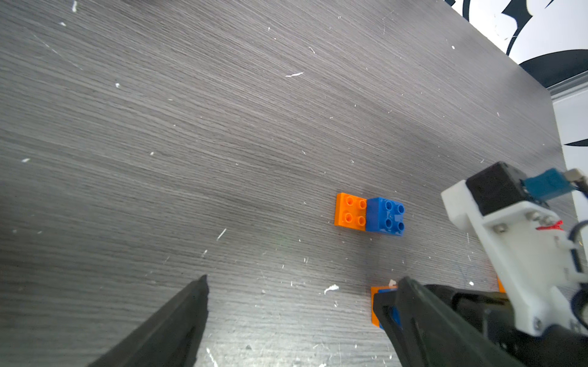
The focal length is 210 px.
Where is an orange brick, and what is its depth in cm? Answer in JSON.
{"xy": [350, 208], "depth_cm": 21.3}
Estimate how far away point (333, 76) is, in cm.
25.8
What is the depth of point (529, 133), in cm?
45.3
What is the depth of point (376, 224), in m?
0.202
